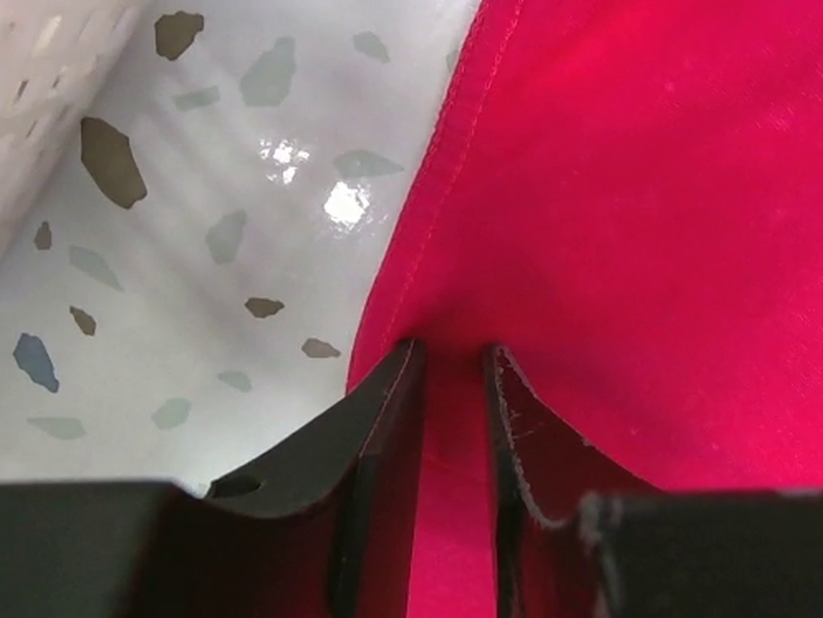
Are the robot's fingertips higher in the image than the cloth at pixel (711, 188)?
no
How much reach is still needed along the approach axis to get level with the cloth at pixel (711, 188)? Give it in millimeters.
26 millimeters
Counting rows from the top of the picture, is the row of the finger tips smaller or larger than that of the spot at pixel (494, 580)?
smaller
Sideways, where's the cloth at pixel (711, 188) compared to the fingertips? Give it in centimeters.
5.8 centimeters to the right
